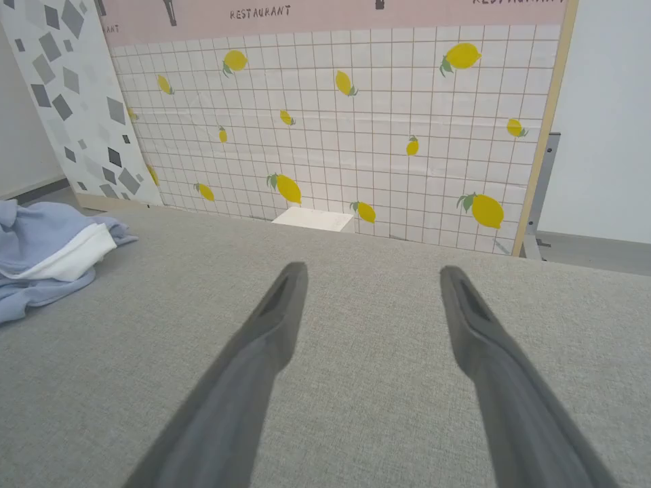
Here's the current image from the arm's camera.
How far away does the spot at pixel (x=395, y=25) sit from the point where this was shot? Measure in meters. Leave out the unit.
0.713

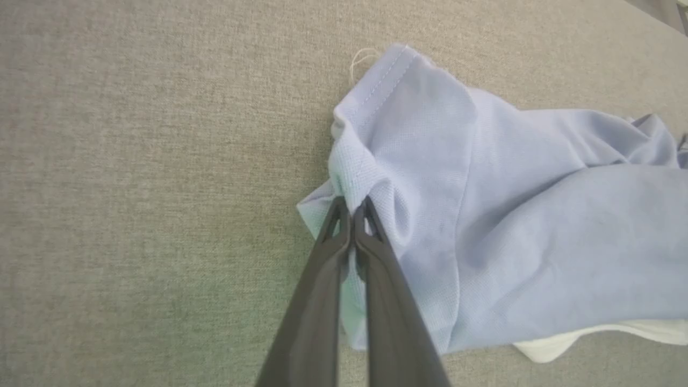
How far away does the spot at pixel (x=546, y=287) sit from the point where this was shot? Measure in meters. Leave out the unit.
0.122

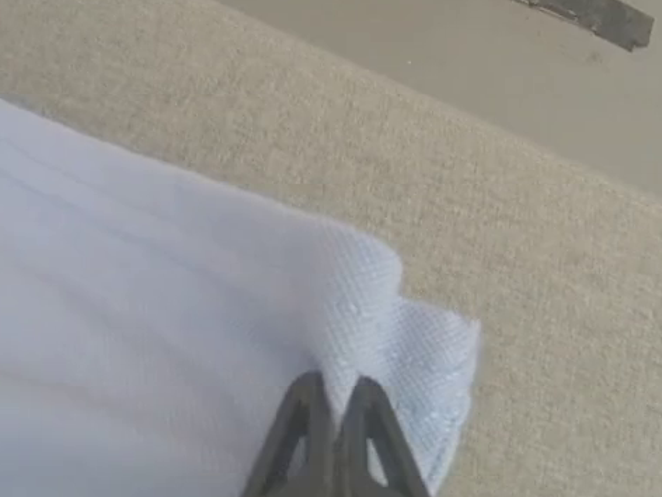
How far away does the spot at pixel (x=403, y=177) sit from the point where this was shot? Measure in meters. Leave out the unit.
0.246

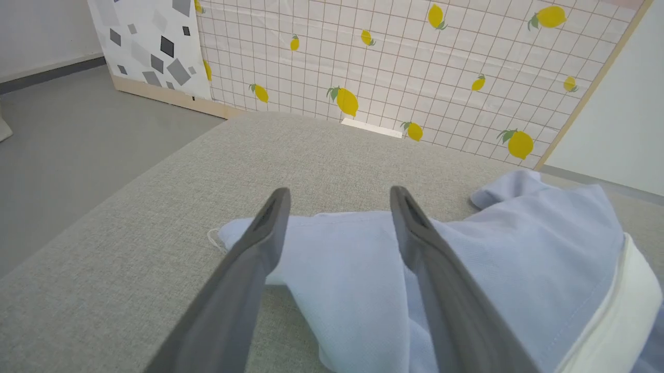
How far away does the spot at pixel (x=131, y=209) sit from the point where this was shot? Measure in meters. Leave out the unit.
0.234

